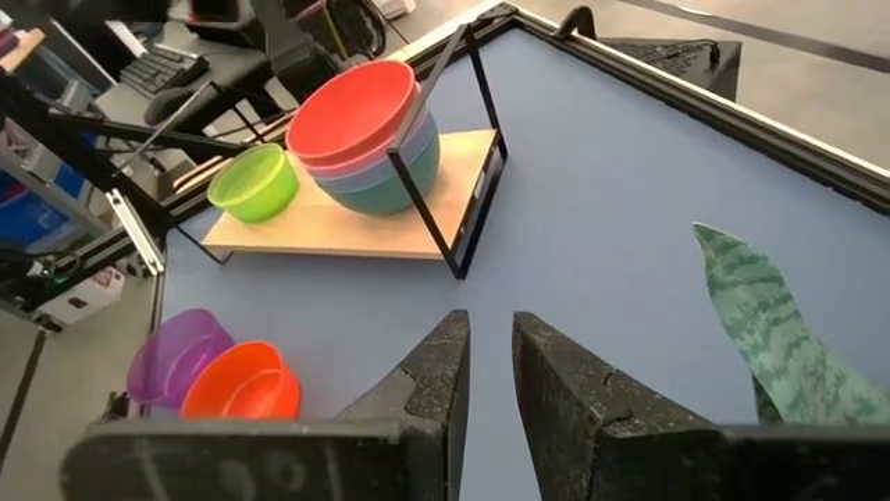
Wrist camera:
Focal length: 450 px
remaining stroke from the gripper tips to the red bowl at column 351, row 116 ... 42 centimetres
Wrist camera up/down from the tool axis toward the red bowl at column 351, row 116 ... Up
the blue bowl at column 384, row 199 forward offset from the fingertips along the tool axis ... 36 centimetres
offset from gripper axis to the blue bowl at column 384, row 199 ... 8 centimetres to the left / 5 centimetres down
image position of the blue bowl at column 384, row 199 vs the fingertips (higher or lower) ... Higher
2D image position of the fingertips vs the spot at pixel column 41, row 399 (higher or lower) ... Higher
